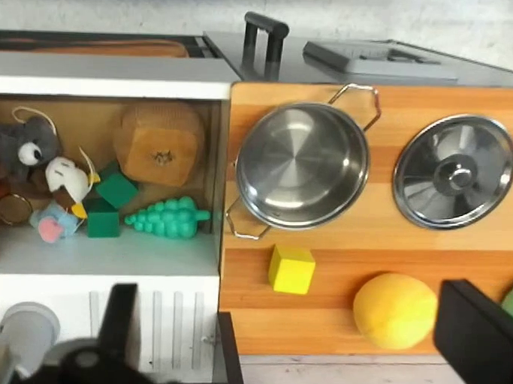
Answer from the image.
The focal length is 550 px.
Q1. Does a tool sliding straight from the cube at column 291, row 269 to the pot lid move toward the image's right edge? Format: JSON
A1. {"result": "yes"}

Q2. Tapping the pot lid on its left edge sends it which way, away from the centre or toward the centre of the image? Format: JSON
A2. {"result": "away from the centre"}

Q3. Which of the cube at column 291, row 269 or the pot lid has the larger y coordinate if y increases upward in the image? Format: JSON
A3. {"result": "the pot lid"}

